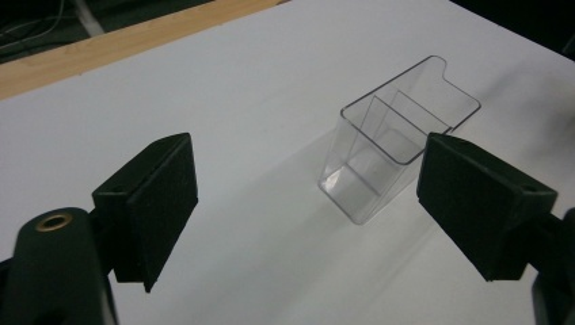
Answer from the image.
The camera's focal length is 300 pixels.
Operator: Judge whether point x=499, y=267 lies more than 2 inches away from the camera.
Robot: Yes.
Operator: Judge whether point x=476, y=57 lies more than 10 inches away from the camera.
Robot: Yes.
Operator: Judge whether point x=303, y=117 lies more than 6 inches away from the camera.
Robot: Yes.
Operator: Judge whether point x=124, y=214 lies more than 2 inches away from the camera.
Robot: Yes.
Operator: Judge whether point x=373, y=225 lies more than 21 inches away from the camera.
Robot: No.
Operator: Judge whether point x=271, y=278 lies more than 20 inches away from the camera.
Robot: No.
